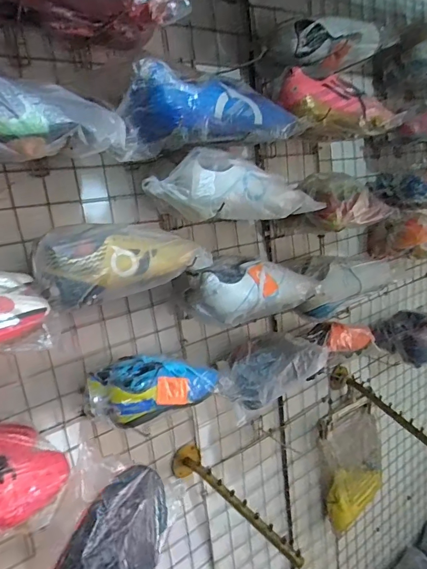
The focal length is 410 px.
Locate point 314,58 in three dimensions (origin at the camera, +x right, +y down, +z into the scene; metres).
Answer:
(0.185, -0.417, 0.747)

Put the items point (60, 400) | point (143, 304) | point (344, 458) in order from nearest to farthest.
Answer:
1. point (60, 400)
2. point (143, 304)
3. point (344, 458)

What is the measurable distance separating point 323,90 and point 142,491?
0.691 metres

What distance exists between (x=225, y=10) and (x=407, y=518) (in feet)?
5.582

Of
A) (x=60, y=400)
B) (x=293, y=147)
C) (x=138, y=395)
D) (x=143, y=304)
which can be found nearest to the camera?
(x=138, y=395)

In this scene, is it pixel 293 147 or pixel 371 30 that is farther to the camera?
pixel 293 147

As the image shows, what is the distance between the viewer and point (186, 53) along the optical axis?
73.7cm

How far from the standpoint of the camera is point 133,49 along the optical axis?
2.010 ft

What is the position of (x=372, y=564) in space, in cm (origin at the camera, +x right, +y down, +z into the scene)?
(54.9, 97.0, 140.6)

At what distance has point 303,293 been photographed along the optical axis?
755 mm

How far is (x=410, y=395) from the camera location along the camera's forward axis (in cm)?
145.7

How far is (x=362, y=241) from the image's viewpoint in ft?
3.681

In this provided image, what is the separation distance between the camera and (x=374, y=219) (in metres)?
0.840

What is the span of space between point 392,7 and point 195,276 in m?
0.971

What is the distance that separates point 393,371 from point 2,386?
1.151m

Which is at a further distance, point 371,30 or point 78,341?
point 371,30

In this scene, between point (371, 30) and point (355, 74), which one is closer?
point (371, 30)

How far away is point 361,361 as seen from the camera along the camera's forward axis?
3.916 feet

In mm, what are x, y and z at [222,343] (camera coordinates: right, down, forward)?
(19, 126, 866)

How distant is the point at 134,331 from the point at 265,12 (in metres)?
0.699

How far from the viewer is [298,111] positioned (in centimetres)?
72.9

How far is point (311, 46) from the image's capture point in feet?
2.384

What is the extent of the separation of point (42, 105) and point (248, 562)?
1.082 m
